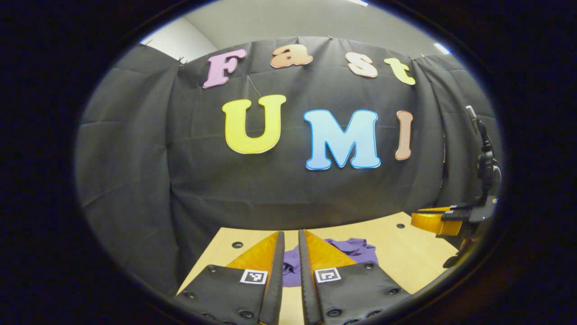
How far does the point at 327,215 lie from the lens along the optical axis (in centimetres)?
69.3

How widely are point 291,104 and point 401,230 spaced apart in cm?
98.9

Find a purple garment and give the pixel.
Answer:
(356, 249)

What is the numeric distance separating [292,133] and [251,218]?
21.58 inches

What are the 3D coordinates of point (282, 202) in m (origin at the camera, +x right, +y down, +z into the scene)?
(-0.032, 0.210, 0.696)

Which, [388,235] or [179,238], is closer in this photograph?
[388,235]

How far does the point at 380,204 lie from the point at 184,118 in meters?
1.338

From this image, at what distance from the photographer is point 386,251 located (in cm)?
42.2

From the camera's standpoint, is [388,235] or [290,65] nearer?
[388,235]

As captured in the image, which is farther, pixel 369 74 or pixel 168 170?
pixel 168 170

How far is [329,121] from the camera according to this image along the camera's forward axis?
24.94 inches

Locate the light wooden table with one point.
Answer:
[405,257]

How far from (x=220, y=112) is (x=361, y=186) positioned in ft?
2.887

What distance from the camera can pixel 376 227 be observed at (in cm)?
64.0

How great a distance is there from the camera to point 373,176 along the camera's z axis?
2.142ft

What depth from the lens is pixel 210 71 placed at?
26.21 inches

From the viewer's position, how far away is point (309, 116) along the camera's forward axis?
64.6 cm

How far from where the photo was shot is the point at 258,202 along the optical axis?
2.323 ft

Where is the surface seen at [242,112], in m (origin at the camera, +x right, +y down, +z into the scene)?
(-0.243, -0.314, 0.680)
